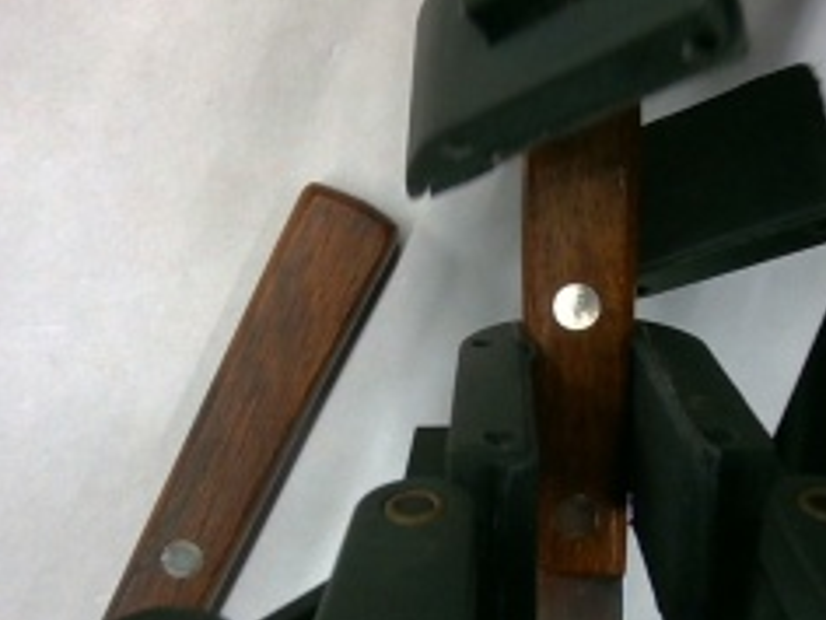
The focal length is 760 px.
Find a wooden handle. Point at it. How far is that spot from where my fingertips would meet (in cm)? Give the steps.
Where the fingertips would meet: pixel (578, 384), depth: about 11.4 cm
Wooden handle: pixel (337, 246), depth: about 11.8 cm
Ahead = object depth - fingertip depth = 11.8 - 11.4 = 0.4 cm
Right of the fingertips: about -3.7 cm
Down from the fingertips: about -2.1 cm
Total distance = sqrt(ahead^2 + right^2 + down^2) = sqrt(0.4^2 + (-3.7)^2 + (-2.1)^2) = 4.3 cm
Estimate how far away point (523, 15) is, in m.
0.079
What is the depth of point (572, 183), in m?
0.084
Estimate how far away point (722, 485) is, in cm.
6.8
